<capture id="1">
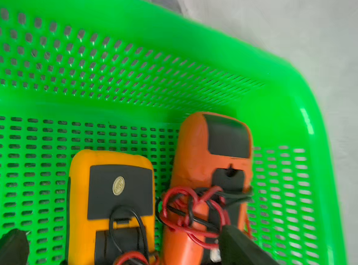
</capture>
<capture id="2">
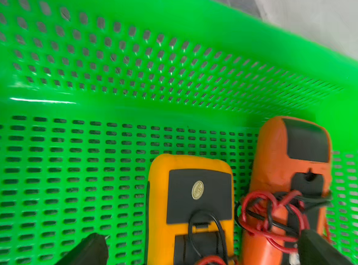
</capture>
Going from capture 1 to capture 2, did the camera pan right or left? left
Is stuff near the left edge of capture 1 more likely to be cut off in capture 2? no
